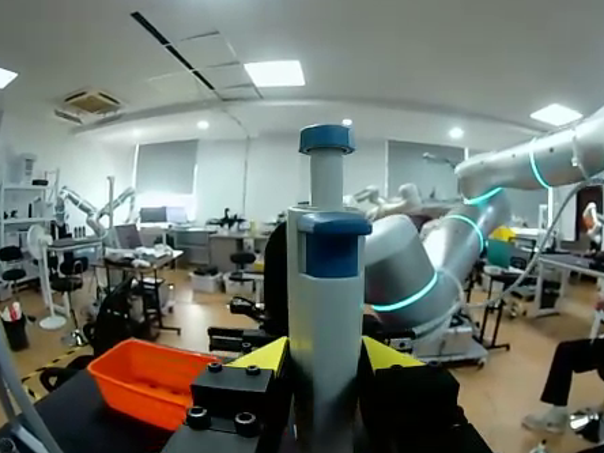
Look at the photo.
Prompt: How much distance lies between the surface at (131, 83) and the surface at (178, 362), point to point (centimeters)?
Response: Roughly 353.4 centimeters.

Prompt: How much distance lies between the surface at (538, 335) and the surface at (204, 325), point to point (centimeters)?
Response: Roughly 335.4 centimeters.

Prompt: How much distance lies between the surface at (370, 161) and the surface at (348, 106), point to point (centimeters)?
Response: Roughly 173.6 centimeters.

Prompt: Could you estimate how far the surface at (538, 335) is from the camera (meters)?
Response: Roughly 2.030 meters.

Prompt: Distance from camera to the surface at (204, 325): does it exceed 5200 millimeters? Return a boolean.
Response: False

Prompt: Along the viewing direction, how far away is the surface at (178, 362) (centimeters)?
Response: Roughly 49.0 centimeters.

